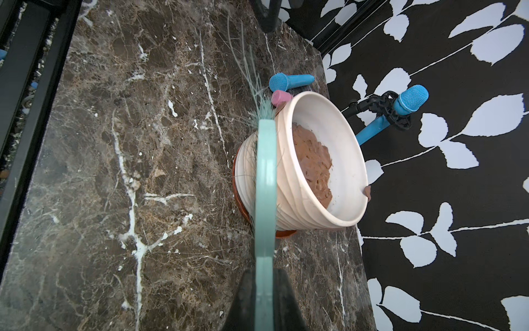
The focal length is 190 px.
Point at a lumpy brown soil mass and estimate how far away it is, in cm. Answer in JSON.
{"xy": [313, 155], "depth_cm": 36.1}
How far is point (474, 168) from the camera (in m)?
0.44
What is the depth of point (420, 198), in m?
0.51
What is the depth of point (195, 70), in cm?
37.8
